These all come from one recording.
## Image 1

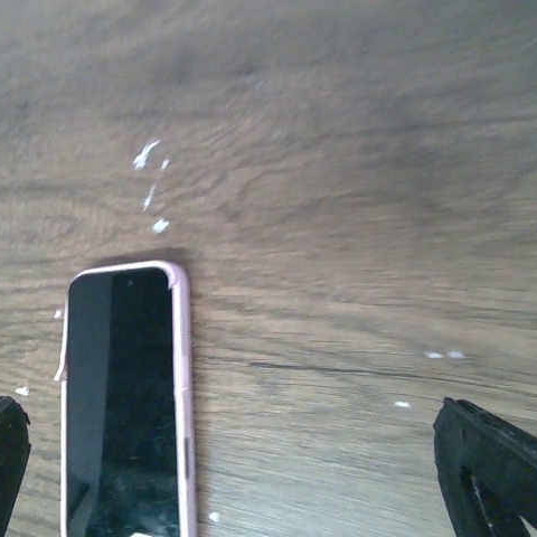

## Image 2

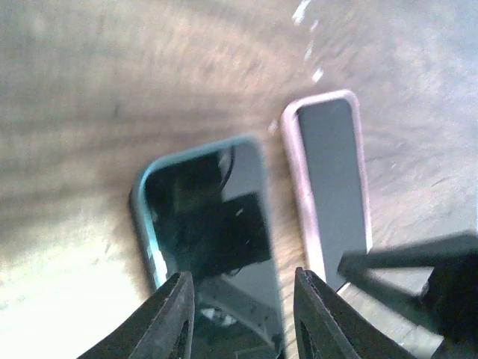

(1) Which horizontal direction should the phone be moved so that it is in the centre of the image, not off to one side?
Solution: Left.
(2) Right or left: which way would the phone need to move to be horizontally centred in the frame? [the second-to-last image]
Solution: Right.
